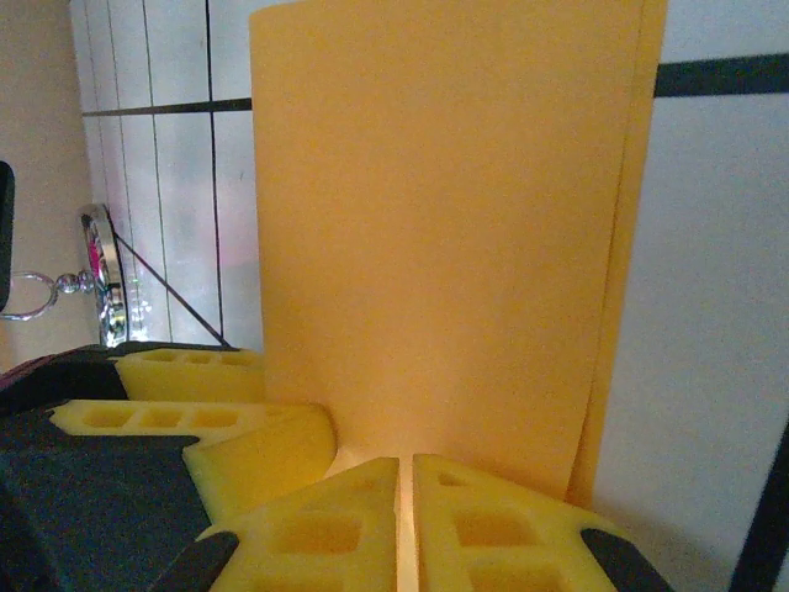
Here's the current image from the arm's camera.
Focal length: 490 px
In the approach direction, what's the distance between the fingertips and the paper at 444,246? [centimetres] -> Close to 2.2 cm.
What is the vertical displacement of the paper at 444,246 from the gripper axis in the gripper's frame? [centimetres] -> Target offset 3.9 cm up.
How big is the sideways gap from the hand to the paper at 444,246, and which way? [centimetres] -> 0.8 cm to the right or so.
